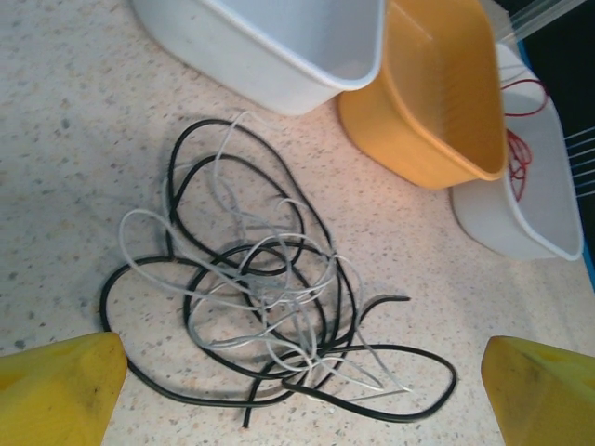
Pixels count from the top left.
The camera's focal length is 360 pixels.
(1) Is the white tub @ (x=288, y=55) within 45 mm of the axis the gripper points along? True or false?
Solution: False.
(2) As seen in the frame, on which horizontal side of the fingertips is the orange bin @ (x=424, y=138)?
Solution: Right.
(3) If the robot picked up the white tub @ (x=288, y=55) and carried it over to the orange bin @ (x=424, y=138), would it move up or down in the image?
Solution: Down.
(4) In the direction the gripper is pointing, would moving 200 mm leave the fingertips short of the white tub @ (x=288, y=55)? True or false?
Solution: False.
(5) Determine whether a 78 mm forward translation of the gripper moves the fingertips beyond the point level with the orange bin @ (x=424, y=138). True or false?
Solution: False.
